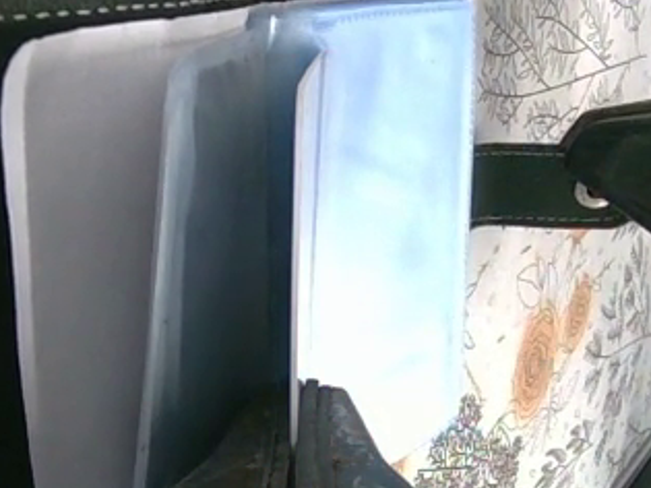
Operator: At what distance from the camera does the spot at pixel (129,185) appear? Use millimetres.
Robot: That's 113 mm.
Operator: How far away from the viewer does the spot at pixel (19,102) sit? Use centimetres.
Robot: It's roughly 9.8 cm from the lens.
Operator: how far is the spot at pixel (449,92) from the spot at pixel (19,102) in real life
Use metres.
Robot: About 0.109 m.
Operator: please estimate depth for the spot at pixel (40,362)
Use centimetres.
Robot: Estimated at 10.3 cm.
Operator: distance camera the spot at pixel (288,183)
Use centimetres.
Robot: Maybe 13.6 cm.
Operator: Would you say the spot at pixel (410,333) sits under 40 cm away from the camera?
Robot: Yep
